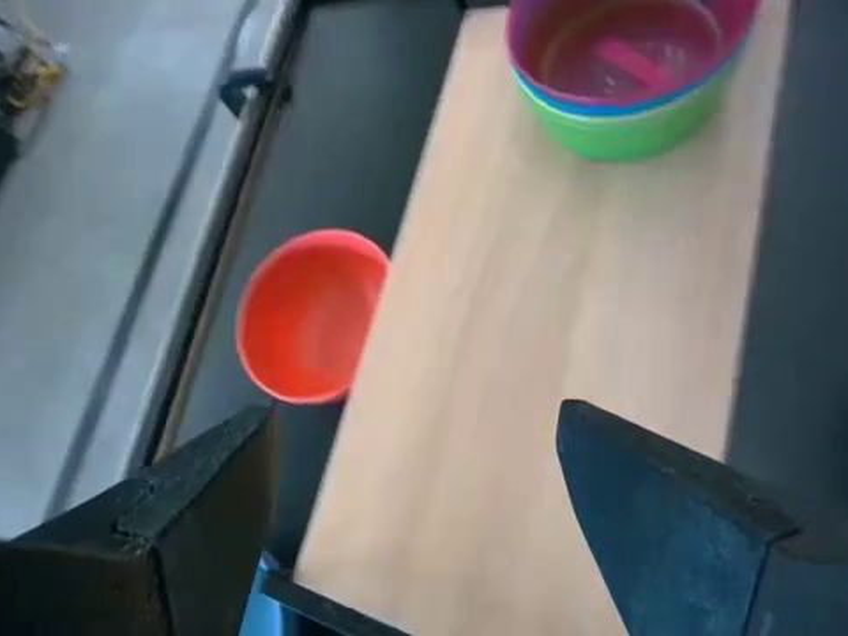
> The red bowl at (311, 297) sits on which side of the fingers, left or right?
Left.
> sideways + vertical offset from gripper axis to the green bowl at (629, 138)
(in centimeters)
Right: 12.8 cm, up: 4.5 cm.
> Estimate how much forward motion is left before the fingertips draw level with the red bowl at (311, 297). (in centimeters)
41.6 cm.
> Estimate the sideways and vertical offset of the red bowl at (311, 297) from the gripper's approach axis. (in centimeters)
Left: 6.5 cm, down: 10.4 cm.
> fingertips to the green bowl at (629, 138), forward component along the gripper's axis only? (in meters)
0.223 m.
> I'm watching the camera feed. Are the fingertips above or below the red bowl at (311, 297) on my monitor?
Below.
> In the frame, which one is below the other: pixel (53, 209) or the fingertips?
The fingertips.
